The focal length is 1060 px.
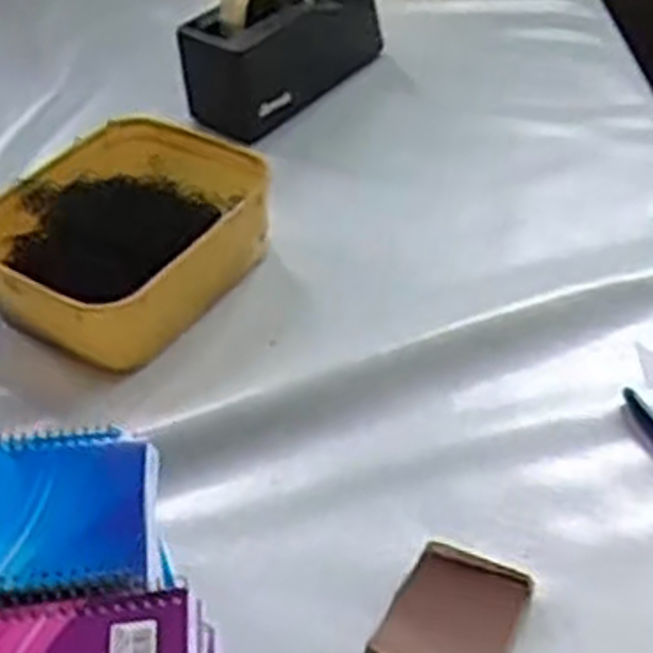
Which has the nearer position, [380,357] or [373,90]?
[380,357]

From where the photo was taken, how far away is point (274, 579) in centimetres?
61.9

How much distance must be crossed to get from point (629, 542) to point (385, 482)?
154mm

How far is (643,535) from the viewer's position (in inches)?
24.59

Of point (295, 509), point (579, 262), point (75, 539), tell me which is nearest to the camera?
point (75, 539)

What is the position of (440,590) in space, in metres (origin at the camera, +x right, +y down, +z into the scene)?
(0.063, 0.146, 0.586)

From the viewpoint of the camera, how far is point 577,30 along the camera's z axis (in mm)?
1089

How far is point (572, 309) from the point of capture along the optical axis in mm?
772

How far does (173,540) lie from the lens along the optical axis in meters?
0.642

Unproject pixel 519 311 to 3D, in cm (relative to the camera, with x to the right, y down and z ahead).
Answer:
(14.1, -1.1, 76.5)

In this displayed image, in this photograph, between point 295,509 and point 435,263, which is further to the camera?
point 435,263

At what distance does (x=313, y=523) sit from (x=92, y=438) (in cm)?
15.1

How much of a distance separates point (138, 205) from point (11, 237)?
0.311 feet

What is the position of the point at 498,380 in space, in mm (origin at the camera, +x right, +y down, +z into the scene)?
(117, 37, 715)

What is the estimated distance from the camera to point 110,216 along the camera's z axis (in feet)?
2.674

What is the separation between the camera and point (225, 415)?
0.720 meters

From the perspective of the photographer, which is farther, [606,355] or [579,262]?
[579,262]

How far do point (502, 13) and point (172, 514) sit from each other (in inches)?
28.28

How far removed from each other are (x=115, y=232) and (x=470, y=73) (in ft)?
1.381

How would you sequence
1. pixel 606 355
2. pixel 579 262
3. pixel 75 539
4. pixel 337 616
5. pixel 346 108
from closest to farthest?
1. pixel 75 539
2. pixel 337 616
3. pixel 606 355
4. pixel 579 262
5. pixel 346 108

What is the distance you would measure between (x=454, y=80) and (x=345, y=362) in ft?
1.317

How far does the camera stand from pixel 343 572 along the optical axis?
2.029 ft

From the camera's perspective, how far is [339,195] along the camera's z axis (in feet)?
2.906
